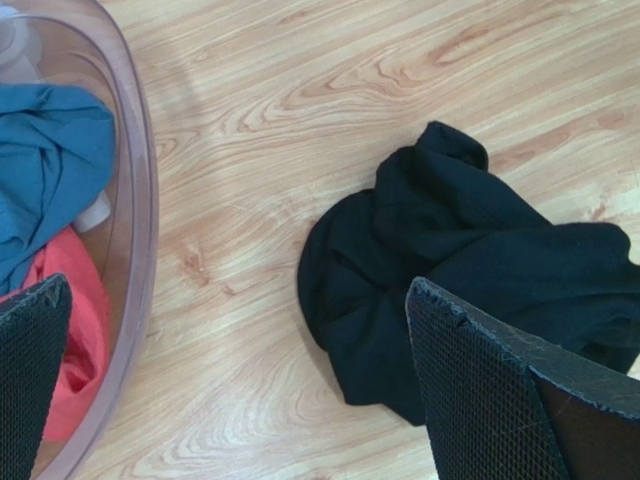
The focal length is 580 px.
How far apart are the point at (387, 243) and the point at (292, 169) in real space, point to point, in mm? ~101 mm.
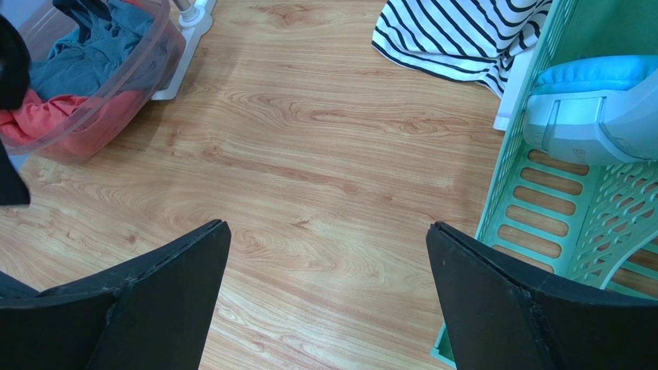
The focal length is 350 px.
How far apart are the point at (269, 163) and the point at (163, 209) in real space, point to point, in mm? ~175 mm.
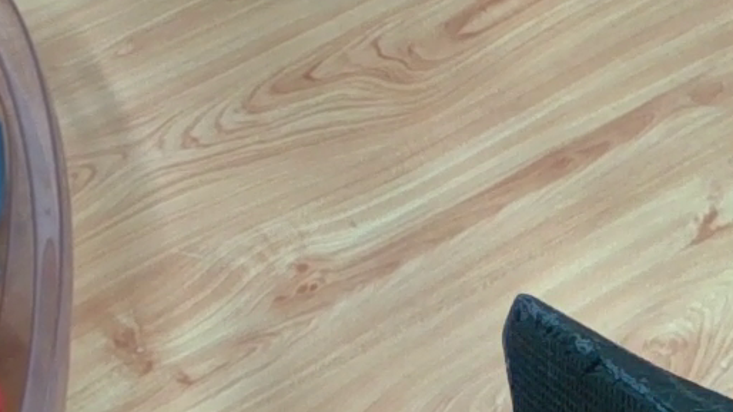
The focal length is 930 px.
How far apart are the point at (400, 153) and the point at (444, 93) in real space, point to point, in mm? ~42 mm.
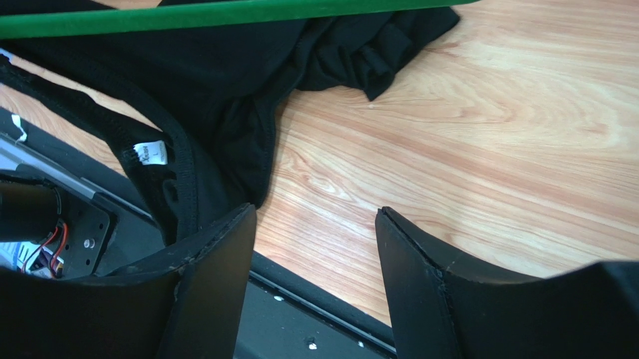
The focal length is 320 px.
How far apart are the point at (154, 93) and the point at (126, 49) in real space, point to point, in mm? ~35 mm.
